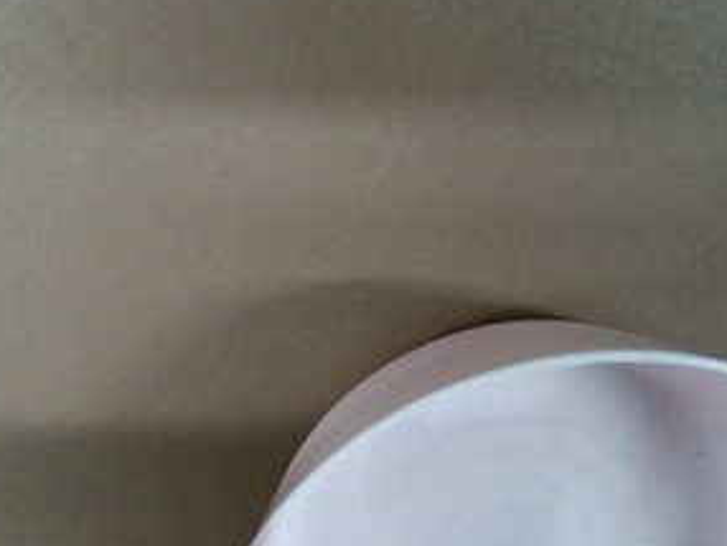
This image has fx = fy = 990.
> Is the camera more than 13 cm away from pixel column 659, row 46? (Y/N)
Y
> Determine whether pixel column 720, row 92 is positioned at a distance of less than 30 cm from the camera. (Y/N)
Y
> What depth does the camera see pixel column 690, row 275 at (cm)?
~18.6 cm
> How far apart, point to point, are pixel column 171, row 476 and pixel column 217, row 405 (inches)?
~0.7 in
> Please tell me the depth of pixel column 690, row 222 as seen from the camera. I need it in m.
~0.183 m
